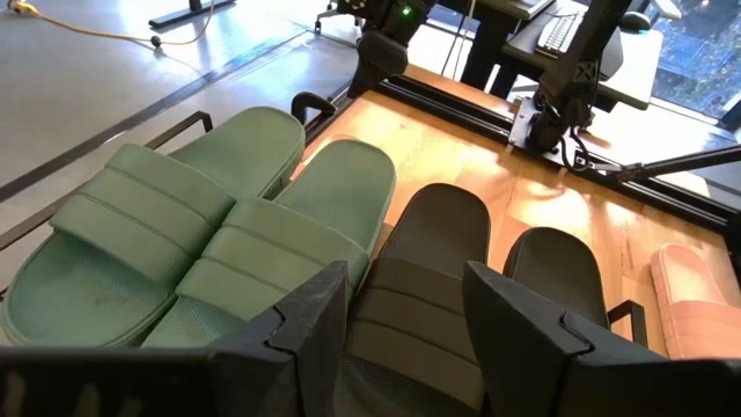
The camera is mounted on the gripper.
<question>How much should the hand move in the plane perpendicular to the gripper's axis to point right at the black slide at pixel x=410, y=374?</question>
<answer>0.8cm to the right and 8.8cm down</answer>
<question>How far forward is the black slide at pixel x=410, y=374, measured from the fingertips along where the gripper points?</question>
<answer>around 5.6cm</answer>
<question>Relative to the gripper, is the green slide at pixel x=137, y=224 on the left?</question>
<answer>yes</answer>
<question>Would the green slide at pixel x=137, y=224 remain out ahead of the end effector after it moves 5cm forward?</question>
<answer>yes</answer>
